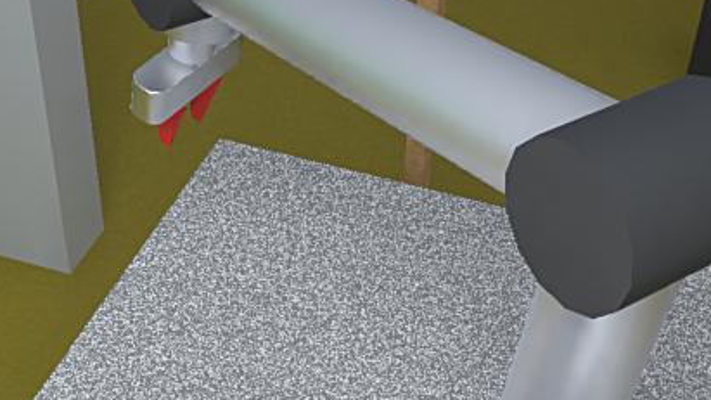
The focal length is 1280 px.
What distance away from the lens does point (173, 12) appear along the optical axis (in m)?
1.096

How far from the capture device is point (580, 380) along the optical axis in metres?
0.786

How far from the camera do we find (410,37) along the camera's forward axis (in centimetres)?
85.1

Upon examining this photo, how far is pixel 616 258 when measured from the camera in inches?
26.23

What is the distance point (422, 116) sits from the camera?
2.702 ft

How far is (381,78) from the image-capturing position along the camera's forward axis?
2.814 ft

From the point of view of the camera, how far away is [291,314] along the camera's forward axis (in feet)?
4.739

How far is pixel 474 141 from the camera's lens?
0.781 meters
